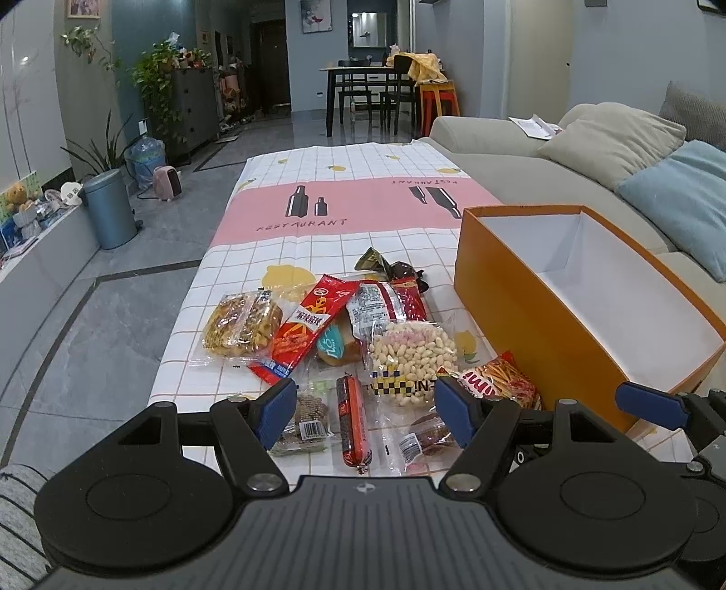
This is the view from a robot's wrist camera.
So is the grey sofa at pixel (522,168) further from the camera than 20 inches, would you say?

Yep

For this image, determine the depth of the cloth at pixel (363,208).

It's about 25 inches away.

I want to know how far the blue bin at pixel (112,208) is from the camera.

About 53 inches.

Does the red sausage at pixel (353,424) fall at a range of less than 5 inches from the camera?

Nope

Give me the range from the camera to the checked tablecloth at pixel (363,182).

Somewhere near 30 inches.

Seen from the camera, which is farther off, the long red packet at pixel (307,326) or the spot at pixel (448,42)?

The spot at pixel (448,42) is deeper.

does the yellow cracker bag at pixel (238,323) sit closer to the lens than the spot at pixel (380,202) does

Yep

